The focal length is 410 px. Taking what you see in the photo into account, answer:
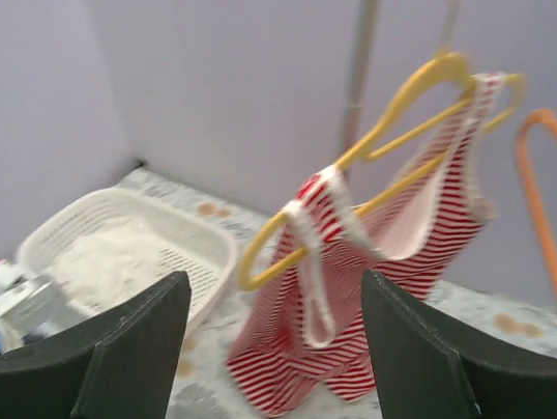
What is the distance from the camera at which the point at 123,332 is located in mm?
87

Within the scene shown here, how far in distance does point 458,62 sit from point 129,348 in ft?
1.115

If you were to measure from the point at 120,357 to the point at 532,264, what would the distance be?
755 millimetres

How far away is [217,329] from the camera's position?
2.199ft

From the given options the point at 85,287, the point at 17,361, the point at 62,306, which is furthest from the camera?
the point at 85,287

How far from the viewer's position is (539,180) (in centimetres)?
58.9

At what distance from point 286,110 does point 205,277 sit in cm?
33.4

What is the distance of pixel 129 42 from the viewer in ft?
2.608

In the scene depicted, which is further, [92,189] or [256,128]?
[92,189]

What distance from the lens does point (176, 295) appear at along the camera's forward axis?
12.9cm

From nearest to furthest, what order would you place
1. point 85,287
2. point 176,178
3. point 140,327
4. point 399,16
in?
point 140,327 < point 399,16 < point 85,287 < point 176,178

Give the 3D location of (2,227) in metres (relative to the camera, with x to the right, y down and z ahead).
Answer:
(-0.524, 0.034, 0.762)

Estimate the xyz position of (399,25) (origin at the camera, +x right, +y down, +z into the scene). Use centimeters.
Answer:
(16.3, -24.8, 55.7)

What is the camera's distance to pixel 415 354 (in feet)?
0.295

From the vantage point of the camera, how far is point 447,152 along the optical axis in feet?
1.359

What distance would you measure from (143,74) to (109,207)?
27.9 centimetres

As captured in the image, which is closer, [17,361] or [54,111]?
[17,361]

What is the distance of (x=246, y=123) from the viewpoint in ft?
2.591

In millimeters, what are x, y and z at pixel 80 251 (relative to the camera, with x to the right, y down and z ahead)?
(-371, 78, 754)

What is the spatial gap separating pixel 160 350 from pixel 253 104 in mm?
683

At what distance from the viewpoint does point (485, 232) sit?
68.3 cm

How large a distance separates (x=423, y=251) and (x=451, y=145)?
14.9 centimetres

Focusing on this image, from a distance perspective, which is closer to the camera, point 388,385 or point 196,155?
point 388,385
